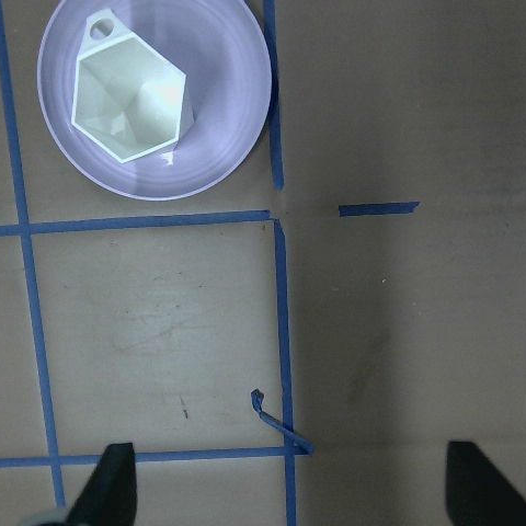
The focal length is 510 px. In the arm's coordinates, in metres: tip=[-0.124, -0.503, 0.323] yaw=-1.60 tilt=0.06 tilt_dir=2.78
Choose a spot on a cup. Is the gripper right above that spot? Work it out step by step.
Cup: pixel (128, 103)
Going straight down, the gripper lands at: (274, 268)
Gap right in the picture ~ -0.128 m
Gap up in the picture ~ 0.151 m
Picture right, in the arm's axes = (cos(yaw), sin(yaw)) = (cos(-1.60), sin(-1.60)) = (-0.029, -1.000)
Picture up, in the arm's axes = (-sin(yaw), cos(yaw)) = (1.000, -0.029)
Move = gap right * picture right + gap up * picture up = -0.128 * (-0.029, -1.000) + 0.151 * (1.000, -0.029) = (0.155, 0.124) m
Target = tip + move = (-0.124, -0.503) + (0.155, 0.124) = (0.031, -0.379) m
Length of the move = sqrt(0.155**2 + 0.124**2) = 0.198 m
Lined up (within 0.02 m)? 0.198 >= 0.02, so no
